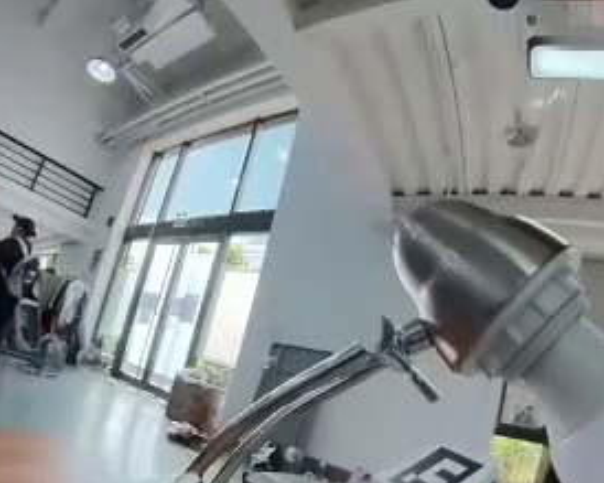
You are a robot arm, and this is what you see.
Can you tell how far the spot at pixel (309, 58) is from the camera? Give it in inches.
73.9
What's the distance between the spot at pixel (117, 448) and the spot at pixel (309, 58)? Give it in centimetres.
286.0
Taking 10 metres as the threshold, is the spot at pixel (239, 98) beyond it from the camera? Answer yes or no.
No
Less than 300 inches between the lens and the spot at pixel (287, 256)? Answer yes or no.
Yes
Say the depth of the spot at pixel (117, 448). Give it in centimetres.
183.8
